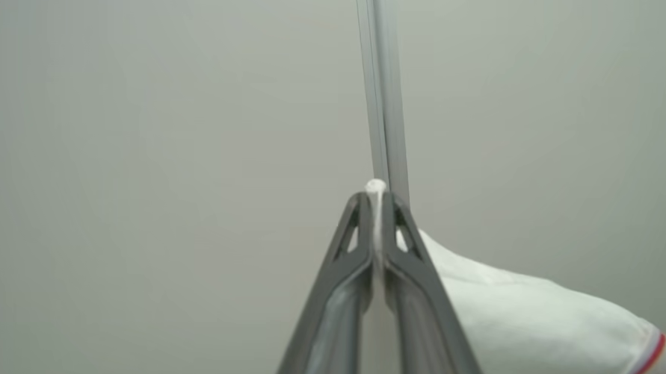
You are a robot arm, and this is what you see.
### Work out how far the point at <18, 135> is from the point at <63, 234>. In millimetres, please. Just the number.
122

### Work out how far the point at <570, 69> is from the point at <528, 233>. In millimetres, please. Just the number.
313

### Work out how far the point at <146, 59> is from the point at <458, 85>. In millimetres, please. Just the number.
431

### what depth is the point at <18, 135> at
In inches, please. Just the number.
17.5

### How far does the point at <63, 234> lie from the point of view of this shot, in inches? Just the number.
18.5

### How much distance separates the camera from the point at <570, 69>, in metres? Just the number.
0.603

